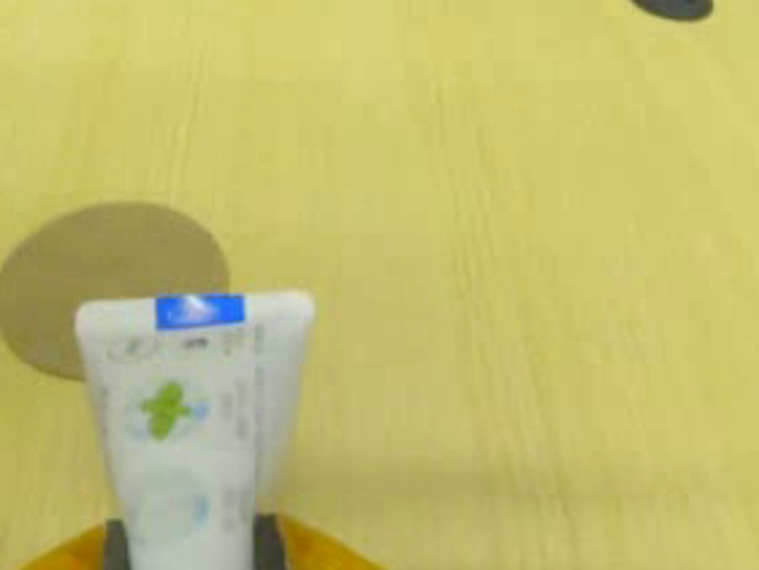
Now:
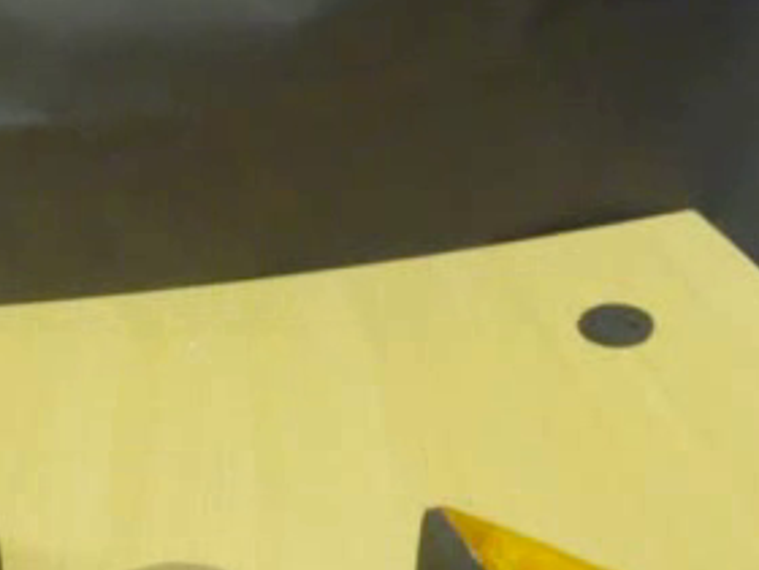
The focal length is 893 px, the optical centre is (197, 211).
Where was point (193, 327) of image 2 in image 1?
out of view
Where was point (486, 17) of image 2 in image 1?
out of view
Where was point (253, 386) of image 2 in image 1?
[245, 10]
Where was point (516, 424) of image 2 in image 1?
[545, 75]
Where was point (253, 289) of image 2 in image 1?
out of view
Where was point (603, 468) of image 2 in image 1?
[643, 135]
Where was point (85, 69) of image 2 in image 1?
out of view
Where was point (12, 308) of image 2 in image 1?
out of view
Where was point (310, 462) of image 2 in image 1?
[299, 89]
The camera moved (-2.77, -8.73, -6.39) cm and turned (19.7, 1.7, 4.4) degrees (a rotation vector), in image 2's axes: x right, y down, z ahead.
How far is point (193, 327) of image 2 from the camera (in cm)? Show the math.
Same point in image 1: out of view, so can't triangulate
Depth ~ 66.6 cm
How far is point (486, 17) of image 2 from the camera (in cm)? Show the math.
Same point in image 1: out of view, so can't triangulate
Depth ~ 61.7 cm
